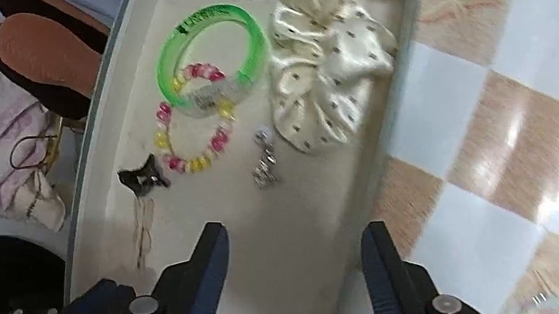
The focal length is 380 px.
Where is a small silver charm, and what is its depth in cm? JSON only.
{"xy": [266, 174], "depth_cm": 22.7}
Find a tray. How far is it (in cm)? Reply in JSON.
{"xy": [294, 233], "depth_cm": 21.7}
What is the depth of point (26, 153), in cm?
47.8
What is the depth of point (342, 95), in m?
0.184
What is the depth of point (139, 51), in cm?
28.4
